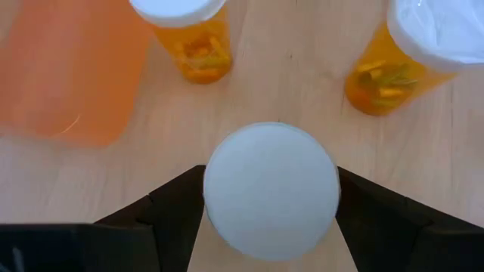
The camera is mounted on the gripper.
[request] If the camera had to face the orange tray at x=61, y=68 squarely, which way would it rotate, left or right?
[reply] left
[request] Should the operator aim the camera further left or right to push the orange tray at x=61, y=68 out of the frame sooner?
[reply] right
